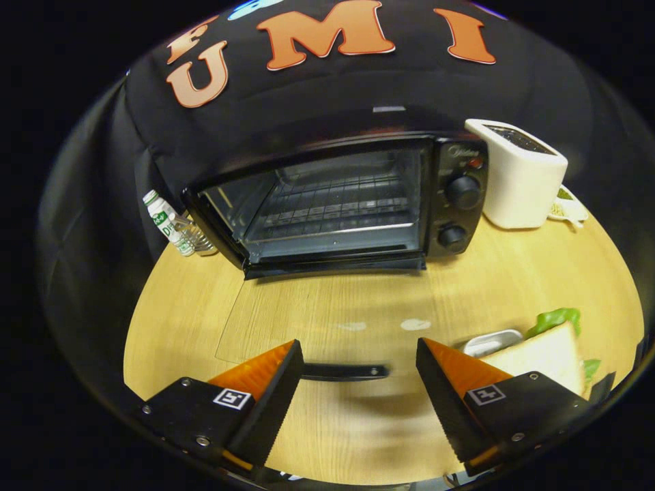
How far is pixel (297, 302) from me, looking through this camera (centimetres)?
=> 29.3 cm
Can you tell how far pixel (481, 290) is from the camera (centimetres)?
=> 22.9 cm
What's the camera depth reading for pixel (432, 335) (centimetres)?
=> 21.0 cm
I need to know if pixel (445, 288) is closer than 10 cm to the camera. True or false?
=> False
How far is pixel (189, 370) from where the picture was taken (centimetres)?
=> 24.9 cm
